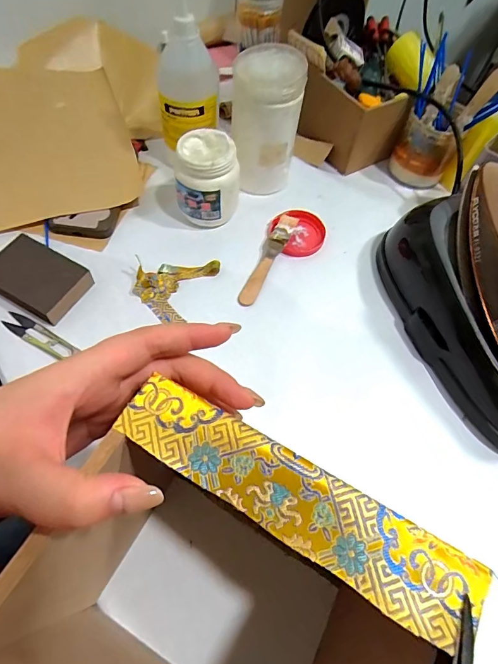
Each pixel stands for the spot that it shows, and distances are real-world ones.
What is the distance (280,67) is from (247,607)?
53.1 cm

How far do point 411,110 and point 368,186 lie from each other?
0.341ft

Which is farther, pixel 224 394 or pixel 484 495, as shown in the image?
pixel 484 495

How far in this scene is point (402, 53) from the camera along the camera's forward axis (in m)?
0.544

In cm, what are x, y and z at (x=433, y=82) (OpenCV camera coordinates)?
(24.6, -33.3, 50.8)

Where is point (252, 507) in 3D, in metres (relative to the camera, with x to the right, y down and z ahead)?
(0.002, 0.084, 0.183)

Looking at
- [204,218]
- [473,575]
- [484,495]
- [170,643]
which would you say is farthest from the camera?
[204,218]

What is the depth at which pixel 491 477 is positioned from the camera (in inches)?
14.29

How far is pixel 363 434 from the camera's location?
0.391 meters

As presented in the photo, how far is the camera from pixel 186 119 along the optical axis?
0.475 metres

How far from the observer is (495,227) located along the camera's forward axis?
0.353 m

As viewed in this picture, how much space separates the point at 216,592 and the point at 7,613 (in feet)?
0.635

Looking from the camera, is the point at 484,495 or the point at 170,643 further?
the point at 484,495

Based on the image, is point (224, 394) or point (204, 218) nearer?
point (224, 394)

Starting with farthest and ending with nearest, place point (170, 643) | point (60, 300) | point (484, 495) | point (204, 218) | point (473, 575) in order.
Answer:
point (204, 218) > point (60, 300) > point (484, 495) > point (170, 643) > point (473, 575)

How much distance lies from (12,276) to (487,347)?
1.605 feet

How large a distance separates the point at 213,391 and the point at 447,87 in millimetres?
528

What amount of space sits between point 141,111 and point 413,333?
1.673 ft

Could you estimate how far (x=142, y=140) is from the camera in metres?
0.579

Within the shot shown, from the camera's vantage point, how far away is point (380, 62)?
0.567 m

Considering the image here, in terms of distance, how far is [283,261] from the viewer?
1.557ft

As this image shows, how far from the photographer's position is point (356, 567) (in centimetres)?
16.8

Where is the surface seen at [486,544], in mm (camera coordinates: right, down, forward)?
(207, 186, 335)
